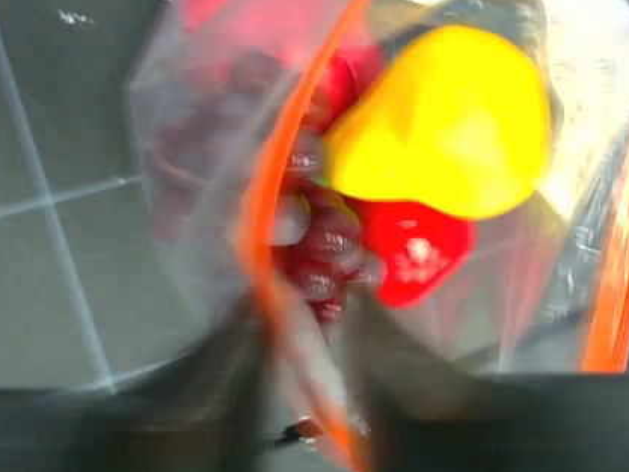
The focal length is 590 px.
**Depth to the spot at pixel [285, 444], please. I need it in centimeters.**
I'd estimate 39.0 centimeters.

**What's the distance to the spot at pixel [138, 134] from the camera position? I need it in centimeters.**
Maybe 31.5 centimeters.

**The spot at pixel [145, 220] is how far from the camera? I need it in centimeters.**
Looks like 32.7 centimeters.

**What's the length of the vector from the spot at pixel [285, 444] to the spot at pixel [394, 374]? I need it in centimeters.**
About 32.5 centimeters, straight-line.

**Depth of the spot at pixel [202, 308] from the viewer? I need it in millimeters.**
Maybe 351 millimeters.

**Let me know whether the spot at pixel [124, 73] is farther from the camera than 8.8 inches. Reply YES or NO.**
YES.

